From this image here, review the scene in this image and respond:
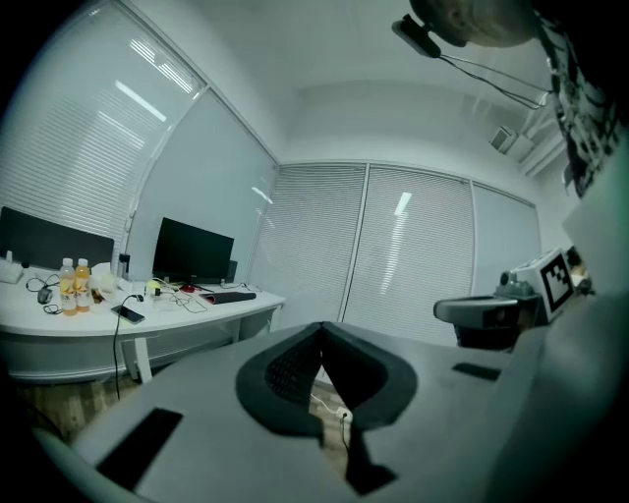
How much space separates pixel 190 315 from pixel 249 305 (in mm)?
370

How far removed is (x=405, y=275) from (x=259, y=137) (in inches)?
71.48

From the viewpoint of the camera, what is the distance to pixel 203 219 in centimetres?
97.3

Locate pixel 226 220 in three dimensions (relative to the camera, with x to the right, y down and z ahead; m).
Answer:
(-0.766, -0.266, 1.144)

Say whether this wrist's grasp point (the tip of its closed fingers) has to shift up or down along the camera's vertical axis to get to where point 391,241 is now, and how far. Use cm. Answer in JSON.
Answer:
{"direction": "up", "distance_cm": 13.9}

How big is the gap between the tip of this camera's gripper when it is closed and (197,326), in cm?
70.3

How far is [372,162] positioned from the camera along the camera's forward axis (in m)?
1.223

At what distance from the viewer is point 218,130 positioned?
0.845 m

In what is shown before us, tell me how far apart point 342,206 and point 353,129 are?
964 mm

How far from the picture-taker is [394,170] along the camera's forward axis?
1172 mm

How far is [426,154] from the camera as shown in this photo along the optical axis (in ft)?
3.436

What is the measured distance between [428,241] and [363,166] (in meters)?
0.893

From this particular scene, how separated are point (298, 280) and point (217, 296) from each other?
0.751m

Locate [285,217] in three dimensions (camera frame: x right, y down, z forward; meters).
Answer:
(-0.318, -0.351, 1.492)

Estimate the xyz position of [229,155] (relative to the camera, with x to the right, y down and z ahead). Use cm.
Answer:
(-71.7, -79.4, 100.1)

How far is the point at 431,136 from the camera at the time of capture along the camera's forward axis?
1018 mm

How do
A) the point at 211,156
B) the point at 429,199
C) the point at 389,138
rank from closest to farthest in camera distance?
the point at 211,156 → the point at 429,199 → the point at 389,138

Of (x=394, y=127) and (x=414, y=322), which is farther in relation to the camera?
(x=394, y=127)

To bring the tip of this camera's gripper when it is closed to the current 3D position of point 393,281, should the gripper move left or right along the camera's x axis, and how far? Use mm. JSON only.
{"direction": "right", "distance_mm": 617}

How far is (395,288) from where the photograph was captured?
1101 millimetres

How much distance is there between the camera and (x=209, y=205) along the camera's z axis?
38.82 inches

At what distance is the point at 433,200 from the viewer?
1020mm

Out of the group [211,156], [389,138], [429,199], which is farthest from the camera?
[389,138]

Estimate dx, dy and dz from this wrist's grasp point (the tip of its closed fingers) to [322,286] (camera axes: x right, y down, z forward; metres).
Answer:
(0.050, 0.258, 1.192)

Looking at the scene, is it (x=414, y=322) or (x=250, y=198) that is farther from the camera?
(x=250, y=198)

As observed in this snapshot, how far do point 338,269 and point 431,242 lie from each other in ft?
2.654

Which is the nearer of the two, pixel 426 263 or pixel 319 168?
pixel 426 263
